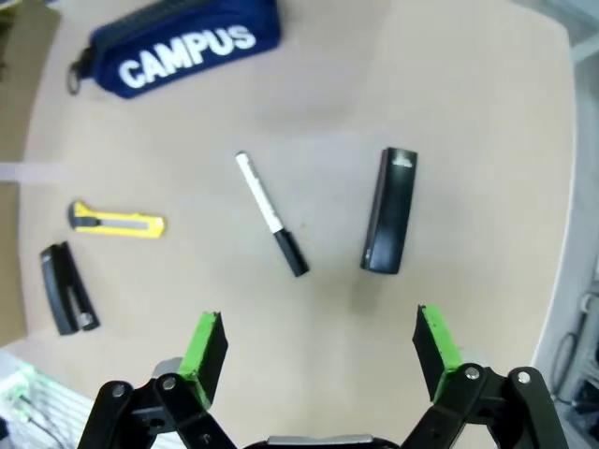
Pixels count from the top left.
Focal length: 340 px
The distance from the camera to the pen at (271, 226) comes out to 13 inches.
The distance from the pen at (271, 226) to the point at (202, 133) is 5 inches.
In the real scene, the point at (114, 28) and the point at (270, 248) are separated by 11 inches, point to point.
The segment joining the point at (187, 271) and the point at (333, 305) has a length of 6 inches.
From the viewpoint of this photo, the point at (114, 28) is 10 inches away.
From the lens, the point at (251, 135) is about 13 inches away.
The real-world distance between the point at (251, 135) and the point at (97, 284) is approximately 10 inches.
